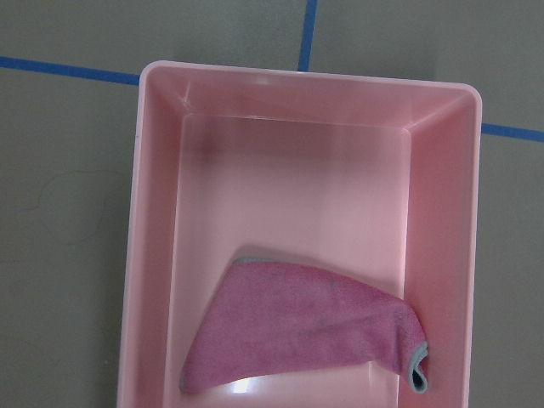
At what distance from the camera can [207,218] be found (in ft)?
1.225

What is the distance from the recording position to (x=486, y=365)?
1.258 feet

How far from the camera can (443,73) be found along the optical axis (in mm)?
388

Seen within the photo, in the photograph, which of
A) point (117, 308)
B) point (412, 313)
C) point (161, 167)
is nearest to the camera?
point (161, 167)

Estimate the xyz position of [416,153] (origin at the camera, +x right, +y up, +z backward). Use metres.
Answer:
(0.135, 0.047, -0.372)

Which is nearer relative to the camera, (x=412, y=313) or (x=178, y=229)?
(x=412, y=313)

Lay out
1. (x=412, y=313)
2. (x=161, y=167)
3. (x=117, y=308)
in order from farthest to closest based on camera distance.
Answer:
(x=117, y=308) > (x=412, y=313) > (x=161, y=167)

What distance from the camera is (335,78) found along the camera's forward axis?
0.916 ft

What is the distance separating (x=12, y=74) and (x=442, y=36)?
417 mm

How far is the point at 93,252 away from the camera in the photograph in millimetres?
371

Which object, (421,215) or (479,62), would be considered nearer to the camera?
(421,215)

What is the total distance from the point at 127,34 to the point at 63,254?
0.218m

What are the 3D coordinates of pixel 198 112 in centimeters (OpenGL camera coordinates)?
(-7.0, 8.5, -37.2)

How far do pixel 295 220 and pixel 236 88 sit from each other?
0.136m

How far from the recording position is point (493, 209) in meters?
0.387

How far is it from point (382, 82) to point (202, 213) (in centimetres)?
19.7

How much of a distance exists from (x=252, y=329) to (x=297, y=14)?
0.303m

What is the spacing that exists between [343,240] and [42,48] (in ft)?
1.116

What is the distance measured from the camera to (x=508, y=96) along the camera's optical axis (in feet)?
1.280

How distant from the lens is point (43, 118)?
1.217 feet

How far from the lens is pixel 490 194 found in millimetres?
387

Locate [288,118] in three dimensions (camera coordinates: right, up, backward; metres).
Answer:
(0.015, 0.080, -0.373)

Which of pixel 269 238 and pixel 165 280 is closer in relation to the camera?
pixel 165 280
